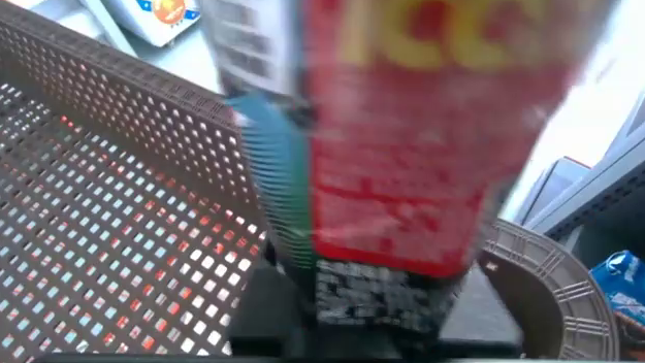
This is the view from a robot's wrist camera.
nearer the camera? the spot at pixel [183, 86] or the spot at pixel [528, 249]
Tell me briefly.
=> The spot at pixel [528, 249], by the look of it.
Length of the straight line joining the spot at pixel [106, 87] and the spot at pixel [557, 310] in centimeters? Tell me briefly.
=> I'd say 27.9 cm.
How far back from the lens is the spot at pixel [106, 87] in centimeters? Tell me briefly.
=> The depth is 22.7 cm.
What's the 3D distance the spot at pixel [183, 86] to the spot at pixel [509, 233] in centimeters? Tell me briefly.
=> It's about 19.2 cm.
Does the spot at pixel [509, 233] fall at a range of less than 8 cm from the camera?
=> no
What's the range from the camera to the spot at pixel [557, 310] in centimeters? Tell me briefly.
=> It's about 12.9 cm away.
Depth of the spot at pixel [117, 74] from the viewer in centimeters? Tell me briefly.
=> About 21.2 cm.
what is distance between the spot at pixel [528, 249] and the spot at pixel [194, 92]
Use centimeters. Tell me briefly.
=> It's about 19.1 cm.
